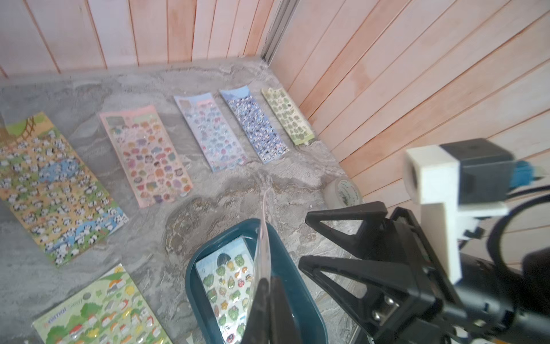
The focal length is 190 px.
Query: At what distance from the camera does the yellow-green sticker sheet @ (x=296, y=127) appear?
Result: ~57.5 cm
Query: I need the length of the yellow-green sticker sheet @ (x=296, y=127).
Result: ~19.7 cm
